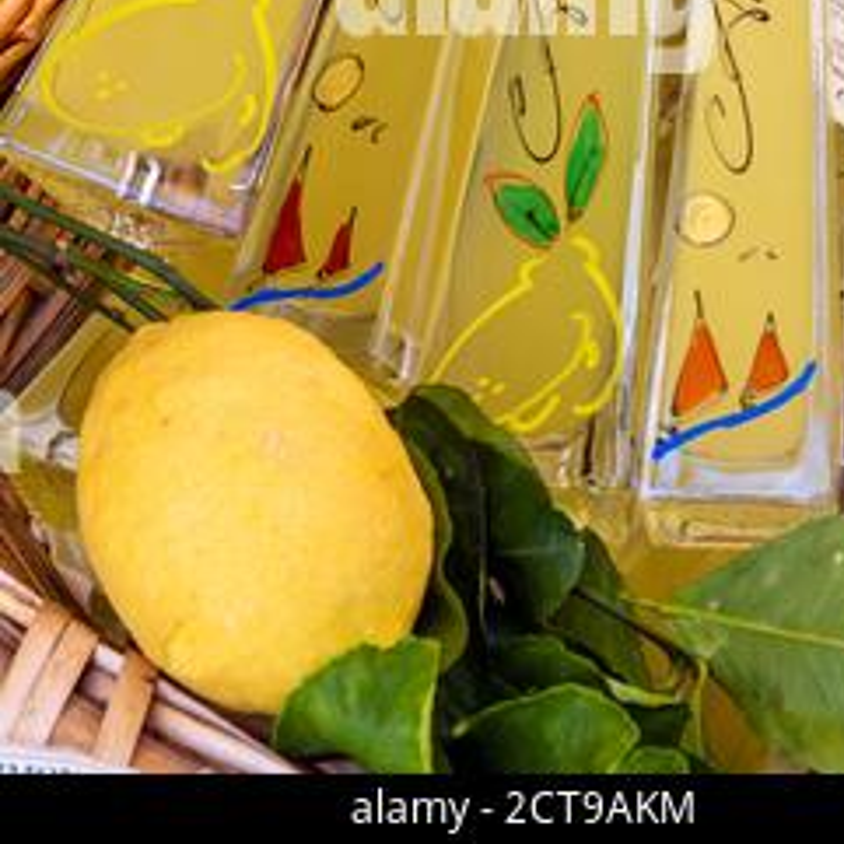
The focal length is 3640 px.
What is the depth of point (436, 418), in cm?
76.9
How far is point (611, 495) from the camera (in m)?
0.81
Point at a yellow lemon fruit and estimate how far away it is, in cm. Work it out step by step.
Pixel: (250, 506)
Edges: (162, 323), (320, 663)
Size in pixels = sqrt((320 - 162)^2 + (663 - 323)^2) = 375 px
Actual size: about 7.4 cm
Distance = focal length * actual size / size in pixels = 3640 * 7.4 / 375 = 71.8 cm
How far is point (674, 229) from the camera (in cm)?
82.1
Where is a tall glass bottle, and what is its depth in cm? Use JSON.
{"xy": [758, 29], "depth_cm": 83.8}
